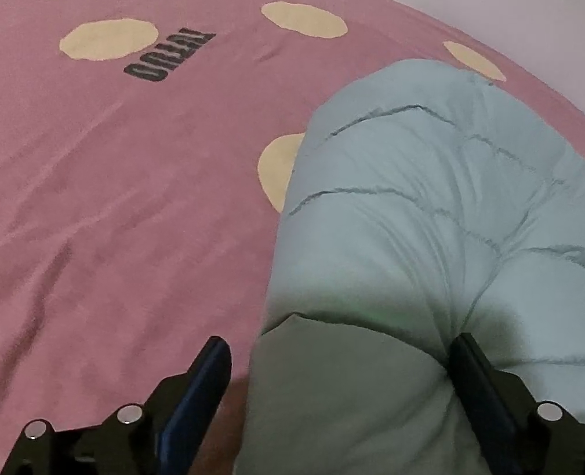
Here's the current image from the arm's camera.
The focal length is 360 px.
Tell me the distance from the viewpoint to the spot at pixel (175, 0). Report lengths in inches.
Roughly 13.9 inches.
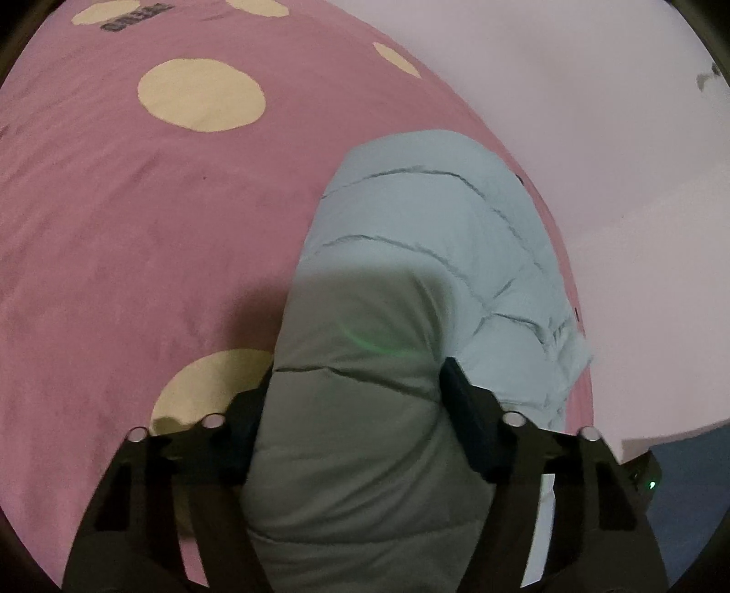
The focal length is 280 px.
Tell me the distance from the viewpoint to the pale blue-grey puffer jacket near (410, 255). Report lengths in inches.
Roughly 4.5 inches.
